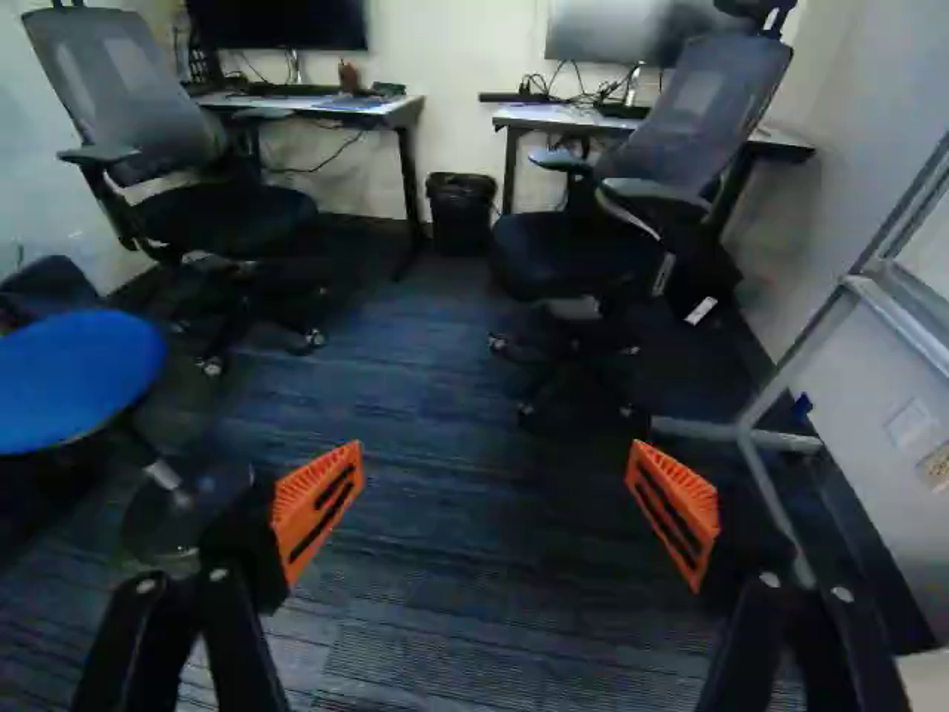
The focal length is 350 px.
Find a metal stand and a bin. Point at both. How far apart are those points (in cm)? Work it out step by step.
Metal stand: at (794, 356), depth ~ 90.2 cm
Bin: at (461, 212), depth ~ 192.6 cm
Difference in the image plane ~ 124.0 cm
Depth difference = 192.6 - 90.2 = 102.4 cm
Straight-line distance = sqrt(difference in the image plane**2 + depth difference**2) = sqrt(124.0**2 + 102.4**2) = 160.8 cm
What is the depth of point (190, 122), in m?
1.172
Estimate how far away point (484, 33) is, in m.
1.595
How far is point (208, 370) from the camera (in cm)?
132.0
